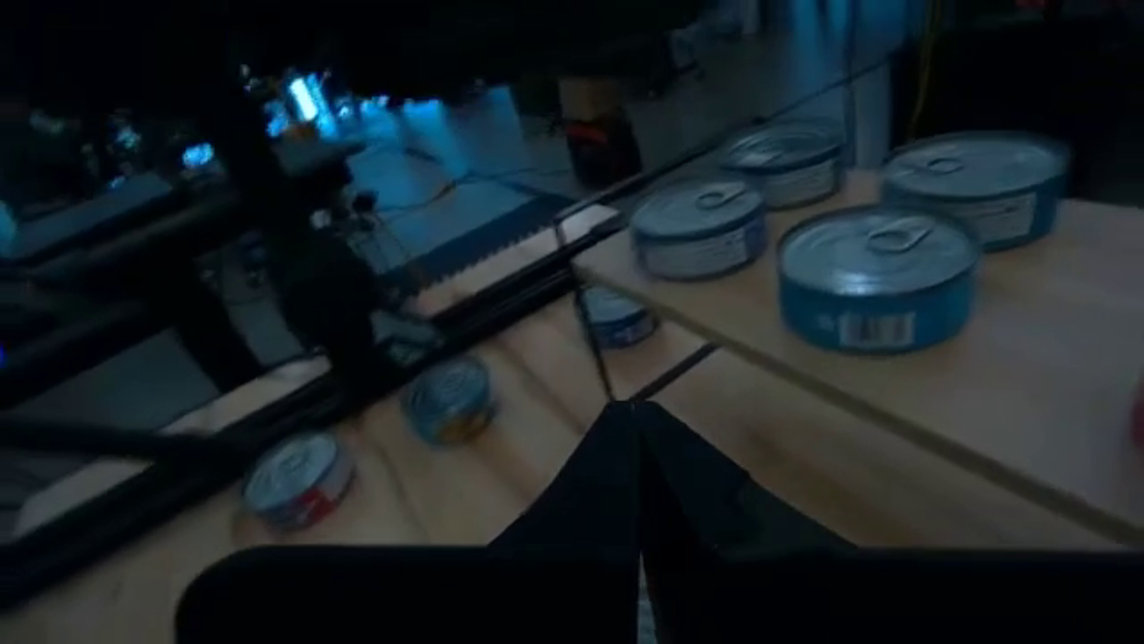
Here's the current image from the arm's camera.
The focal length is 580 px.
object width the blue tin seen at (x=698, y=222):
7.7 centimeters.
